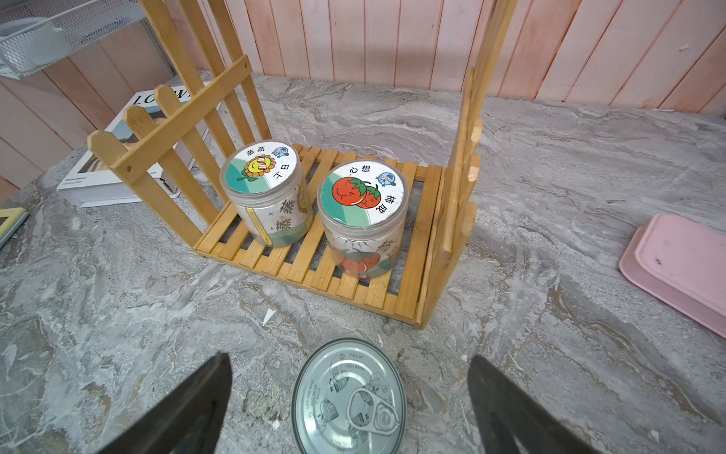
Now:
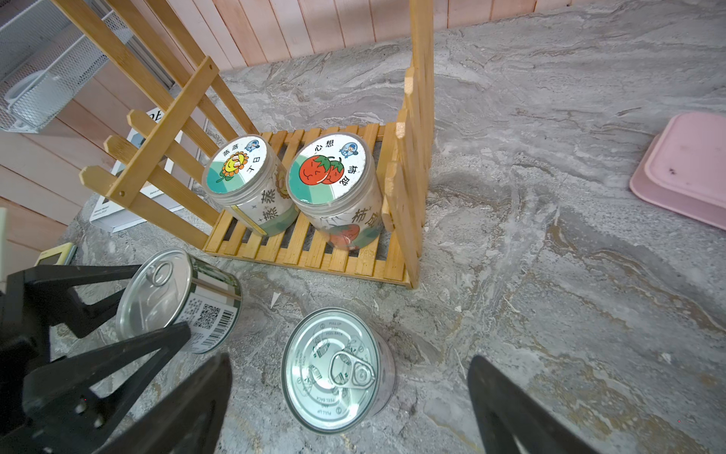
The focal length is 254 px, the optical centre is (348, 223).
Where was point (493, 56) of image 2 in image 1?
[502, 126]
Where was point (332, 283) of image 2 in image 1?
[335, 309]
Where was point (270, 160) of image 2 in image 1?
[298, 170]
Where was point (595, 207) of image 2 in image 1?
[590, 280]
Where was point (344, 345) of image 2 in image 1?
[365, 382]
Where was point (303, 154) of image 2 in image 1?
[337, 173]
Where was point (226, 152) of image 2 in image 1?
[250, 152]
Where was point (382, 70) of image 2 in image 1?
[400, 112]
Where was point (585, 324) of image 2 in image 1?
[583, 391]
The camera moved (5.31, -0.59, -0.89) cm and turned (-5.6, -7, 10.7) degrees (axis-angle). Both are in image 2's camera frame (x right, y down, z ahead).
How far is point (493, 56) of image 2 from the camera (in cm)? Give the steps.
Match in image 1: (502, 126)
Lens distortion: small, but non-square pixels can throw off triangulation
Depth by eye: about 39.1 cm
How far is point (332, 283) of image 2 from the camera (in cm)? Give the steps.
Match in image 1: (335, 309)
Lens distortion: small
Corrected for the turn = (335, 309) rotated by (5.6, 7, -10.7) degrees = (379, 281)
Disparity in x = 379 - 332 = 47 px
Pixels from centre = 379 - 348 = 31 px
Depth = (focal length * move right - pixels from centre * move ahead) / disparity = (254 * 5.31 - 31 * (-0.89)) / 47 = (1348.74 - (-27.59)) / 47 = 1376.33 / 47 = 29.3 cm
